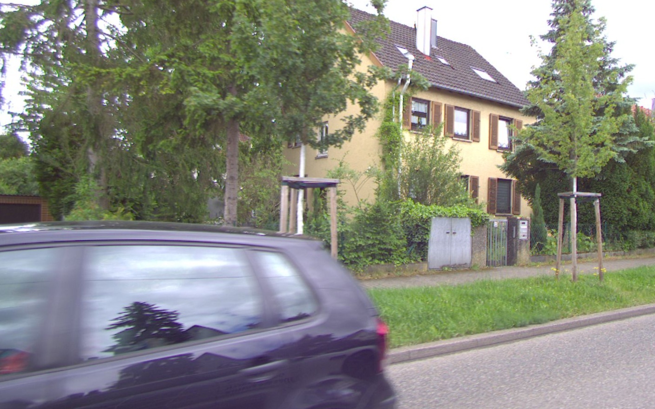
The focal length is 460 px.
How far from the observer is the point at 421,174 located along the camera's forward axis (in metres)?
12.5

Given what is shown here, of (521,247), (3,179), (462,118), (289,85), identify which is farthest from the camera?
(3,179)

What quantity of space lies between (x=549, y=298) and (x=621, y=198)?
394 inches

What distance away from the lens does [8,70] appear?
1132cm

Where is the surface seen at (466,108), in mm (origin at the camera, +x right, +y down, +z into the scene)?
(6157, -4092, 19858)

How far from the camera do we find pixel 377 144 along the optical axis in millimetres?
17473

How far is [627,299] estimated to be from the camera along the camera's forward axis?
714 centimetres

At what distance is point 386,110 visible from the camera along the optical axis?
17.3 meters

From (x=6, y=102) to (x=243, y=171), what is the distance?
714cm

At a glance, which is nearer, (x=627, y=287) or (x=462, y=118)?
(x=627, y=287)

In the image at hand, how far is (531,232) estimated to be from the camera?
12.9 meters

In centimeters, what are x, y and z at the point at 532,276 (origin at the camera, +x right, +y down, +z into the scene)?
(395, 133, 853)

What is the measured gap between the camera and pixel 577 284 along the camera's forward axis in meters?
7.69

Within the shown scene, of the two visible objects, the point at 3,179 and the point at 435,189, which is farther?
the point at 3,179

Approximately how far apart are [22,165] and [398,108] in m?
33.2

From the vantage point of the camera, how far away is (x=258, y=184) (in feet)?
52.8

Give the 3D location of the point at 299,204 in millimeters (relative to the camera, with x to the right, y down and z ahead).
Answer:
(-356, 7, 6010)

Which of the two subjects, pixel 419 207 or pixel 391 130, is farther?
pixel 391 130

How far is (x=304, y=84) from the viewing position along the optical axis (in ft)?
18.7

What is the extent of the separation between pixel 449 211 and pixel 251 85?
19.7 feet

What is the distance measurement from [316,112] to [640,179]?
13.9m

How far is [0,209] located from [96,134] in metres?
19.1

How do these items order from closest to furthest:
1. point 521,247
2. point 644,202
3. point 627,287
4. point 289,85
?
point 289,85 < point 627,287 < point 521,247 < point 644,202
